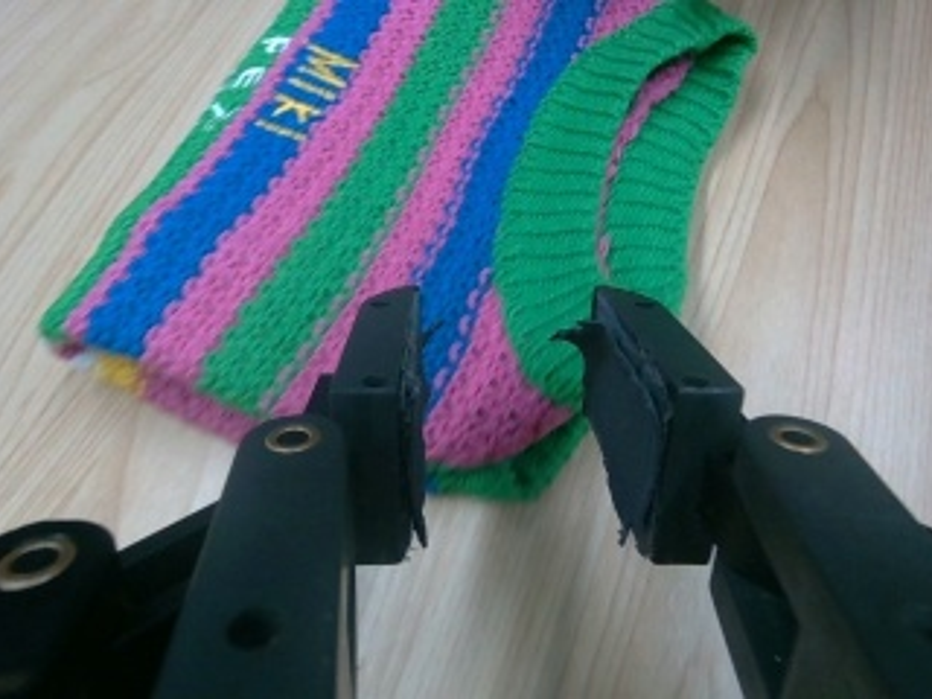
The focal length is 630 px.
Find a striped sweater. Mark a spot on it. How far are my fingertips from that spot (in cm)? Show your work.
Where the fingertips would meet: at (516, 361), depth ≈ 11.2 cm
Striped sweater: at (449, 147), depth ≈ 15.6 cm
Ahead = object depth - fingertip depth = 15.6 - 11.2 = 4.4 cm
Right of the fingertips ≈ -1.2 cm
Down from the fingertips ≈ -5.2 cm
Total distance = √(ahead² + right² + down²) = √(4.4² + (-1.2)² + (-5.2)²) = 6.9 cm
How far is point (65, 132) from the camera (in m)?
0.212
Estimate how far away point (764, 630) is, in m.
0.068
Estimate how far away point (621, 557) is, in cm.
12.0
